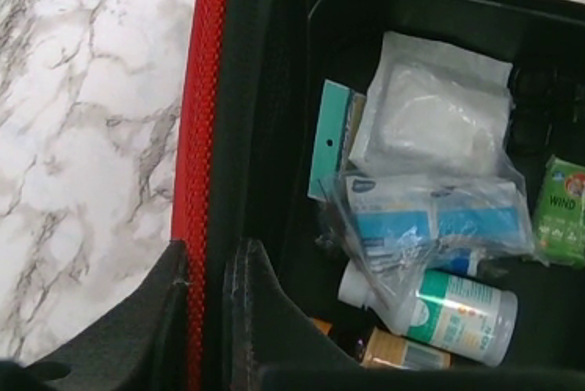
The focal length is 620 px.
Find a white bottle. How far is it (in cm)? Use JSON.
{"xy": [460, 316], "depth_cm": 34.9}
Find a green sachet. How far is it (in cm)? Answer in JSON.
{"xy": [571, 195], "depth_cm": 36.4}
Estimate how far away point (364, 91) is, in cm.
41.1
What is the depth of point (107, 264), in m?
0.464
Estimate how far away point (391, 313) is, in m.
0.362
